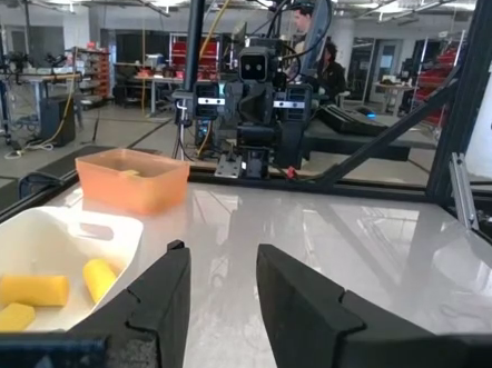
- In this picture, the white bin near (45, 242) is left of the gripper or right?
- left
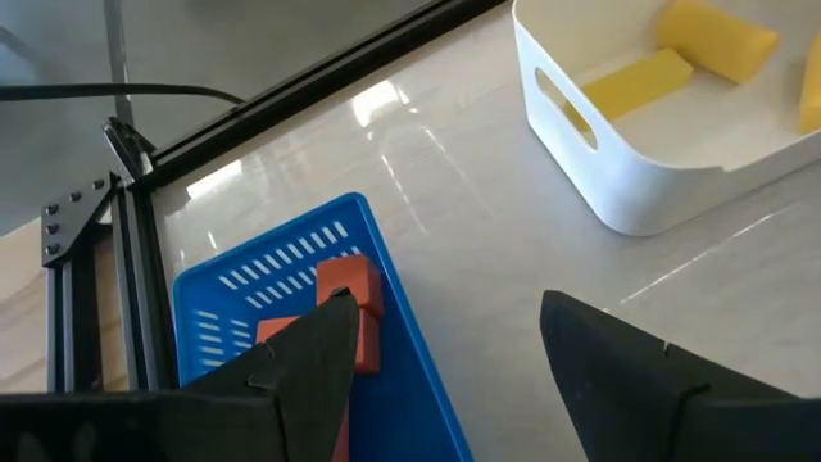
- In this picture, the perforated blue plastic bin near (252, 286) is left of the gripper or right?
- left
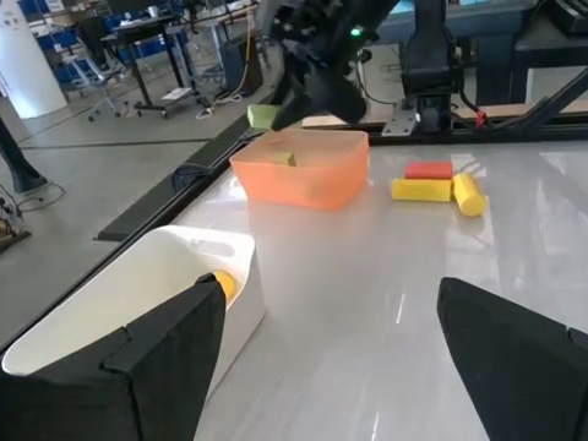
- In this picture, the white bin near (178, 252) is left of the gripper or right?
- left
